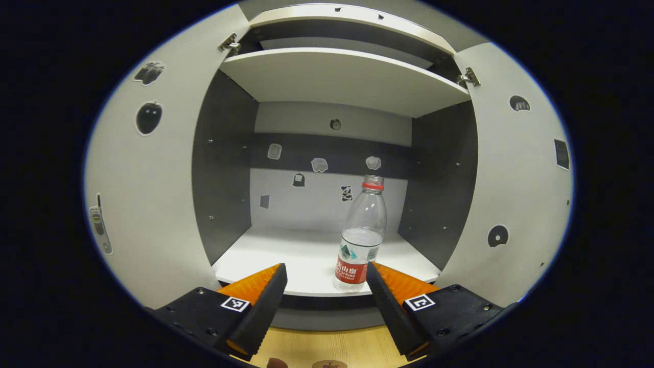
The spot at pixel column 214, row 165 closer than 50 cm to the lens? Yep
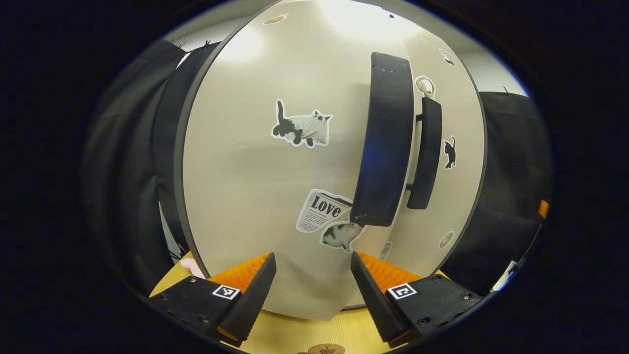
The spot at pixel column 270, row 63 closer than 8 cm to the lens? Nope
